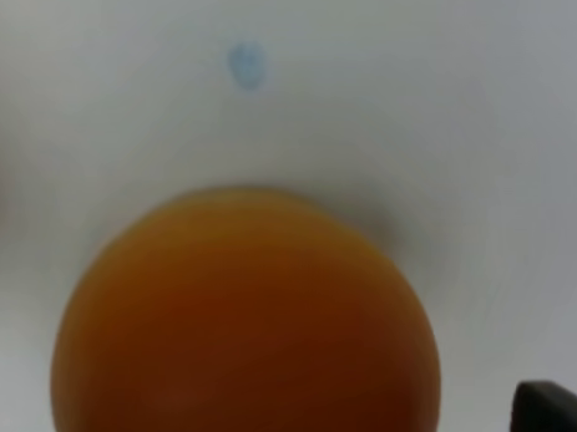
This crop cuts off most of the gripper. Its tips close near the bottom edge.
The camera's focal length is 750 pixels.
Question: Report the horizontal and vertical correction that brings the gripper in line with the fruit at column 248, row 357. Round it.
Answer: right 0 centimetres, up 1 centimetre

Question: What's the depth of the fruit at column 248, row 357 in this frame? Round it.
Answer: 12 centimetres

